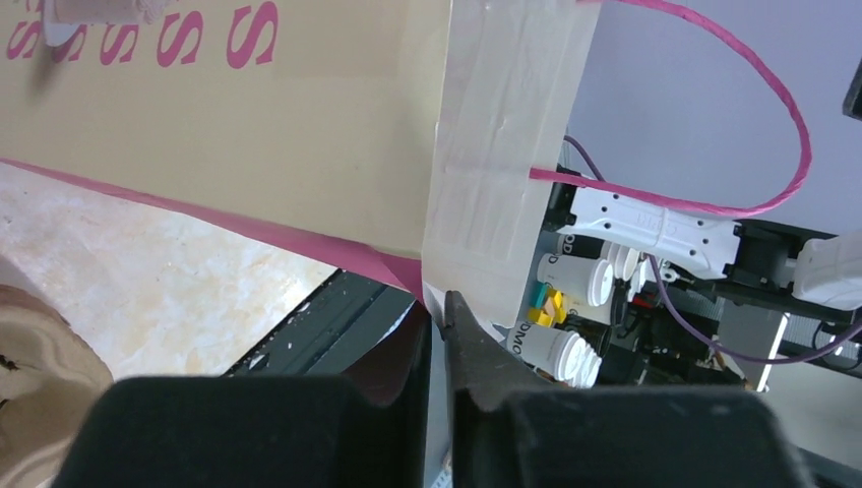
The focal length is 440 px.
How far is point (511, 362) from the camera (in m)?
0.087
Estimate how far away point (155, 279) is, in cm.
32.0
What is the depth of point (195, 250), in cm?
33.9
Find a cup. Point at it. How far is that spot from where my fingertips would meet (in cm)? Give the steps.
Where the fingertips would meet: pixel (438, 301), depth ≈ 14.9 cm
Cup: pixel (578, 277), depth ≈ 80.4 cm
Ahead = object depth − fingertip depth = 80.4 − 14.9 = 65.5 cm
Right of the fingertips ≈ 25.8 cm
Down from the fingertips ≈ 4.1 cm
Distance = √(ahead² + right² + down²) = √(65.5² + 25.8² + 4.1²) = 70.5 cm
